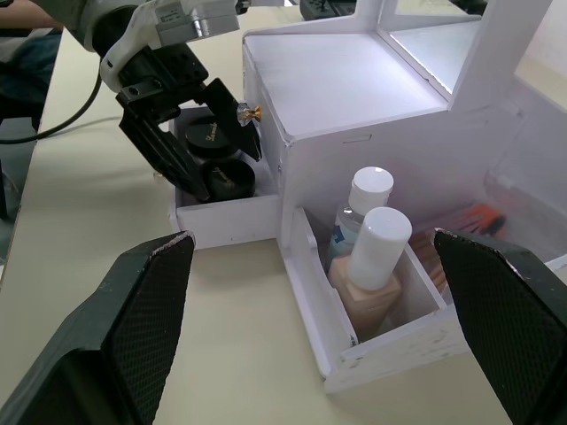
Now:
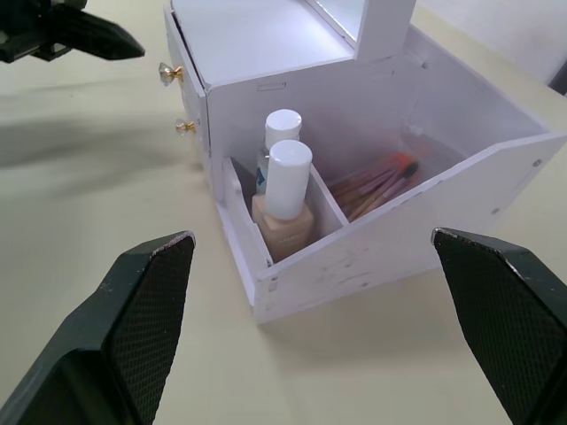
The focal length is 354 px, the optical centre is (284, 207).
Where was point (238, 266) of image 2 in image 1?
[307, 324]
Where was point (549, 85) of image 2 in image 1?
out of view
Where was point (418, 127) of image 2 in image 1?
[506, 178]
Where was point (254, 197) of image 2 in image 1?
[334, 260]
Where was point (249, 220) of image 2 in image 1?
[326, 283]
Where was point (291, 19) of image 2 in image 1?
[370, 60]
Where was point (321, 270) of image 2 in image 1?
[408, 348]
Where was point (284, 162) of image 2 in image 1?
[380, 235]
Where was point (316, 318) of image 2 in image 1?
[391, 390]
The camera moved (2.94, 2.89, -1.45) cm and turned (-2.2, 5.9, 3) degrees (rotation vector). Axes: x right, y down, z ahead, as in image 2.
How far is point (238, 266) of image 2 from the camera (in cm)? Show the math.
Match in image 1: (307, 324)
Lens distortion: small
Without the rotation = (307, 324) rotated by (2.2, -5.9, -3) degrees = (276, 308)
Disparity in y = 308 - 266 = 42 px
Pixels from centre = 308 - 207 = 101 px
Depth = (focal length * move down - pixels from centre * move ahead) / disparity = (354 * 2.89 - 101 * (-1.45)) / 42 = (1023.06 - (-146.45)) / 42 = 1169.51 / 42 = 27.8 cm
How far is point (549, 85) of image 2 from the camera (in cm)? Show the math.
Match in image 1: out of view, so can't triangulate
Estimated depth ≈ 56.2 cm
